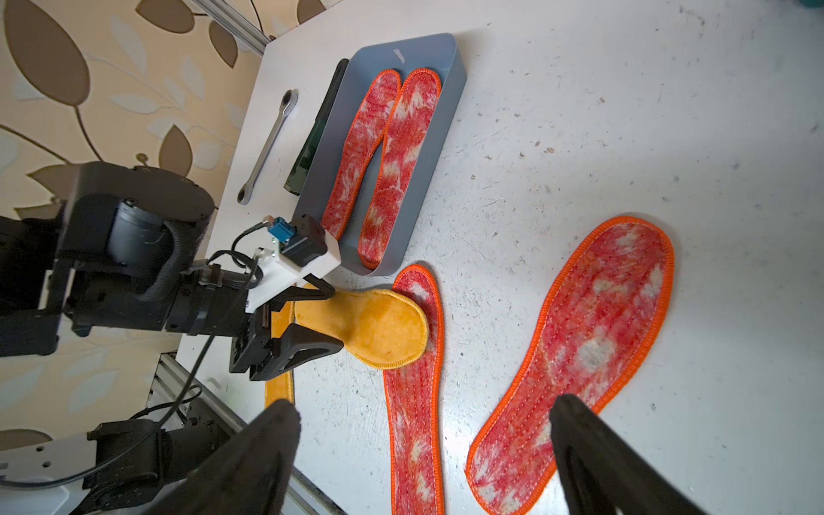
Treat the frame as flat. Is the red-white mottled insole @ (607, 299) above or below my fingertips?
In the frame, the red-white mottled insole @ (607, 299) is above the fingertips.
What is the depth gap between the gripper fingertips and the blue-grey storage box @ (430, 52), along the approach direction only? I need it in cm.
Around 35.2 centimeters to go.
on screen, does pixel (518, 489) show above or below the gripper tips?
Pixel (518, 489) appears below the gripper tips in the camera image.
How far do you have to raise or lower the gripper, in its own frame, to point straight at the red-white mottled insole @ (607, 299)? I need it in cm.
Go 3.7 centimeters down.
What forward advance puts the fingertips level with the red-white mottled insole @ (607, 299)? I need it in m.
0.116 meters forward.
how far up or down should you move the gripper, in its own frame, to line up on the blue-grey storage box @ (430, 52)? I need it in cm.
Move 13.4 centimeters up.
